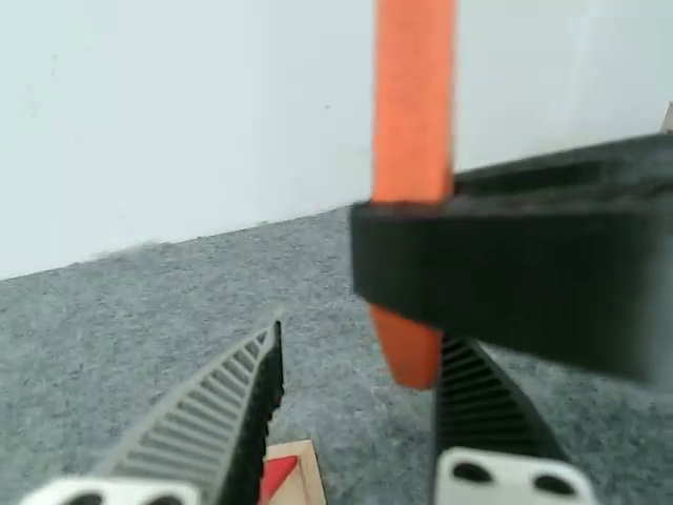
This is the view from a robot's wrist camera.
Please report the distance between the lens and the spot at pixel [40, 153]. Use centimeters. About 40.3 cm.
Tell me how far into the scene the spot at pixel [588, 381] sits, measured from the camera. Use centimeters. About 32.0 cm.
Taking depth into account, what's the distance between the spot at pixel [40, 153] and the spot at pixel [294, 340], in centimeters? About 27.2 cm.
distance from camera to the spot at pixel [294, 340], in centimeters? About 34.6 cm.
The spot at pixel [480, 448] from the spot at pixel [588, 381], distance, in centimeters? About 28.1 cm.
Compute the depth of the spot at pixel [253, 383] in camera coordinates. Use centimeters. About 10.0 cm.
How far off is the spot at pixel [480, 448] from whoever took this picture, in centimeters? About 8.4 cm.
Is the spot at pixel [209, 190] nearer to the camera than the spot at pixel [209, 330], or the other way round? The spot at pixel [209, 330].
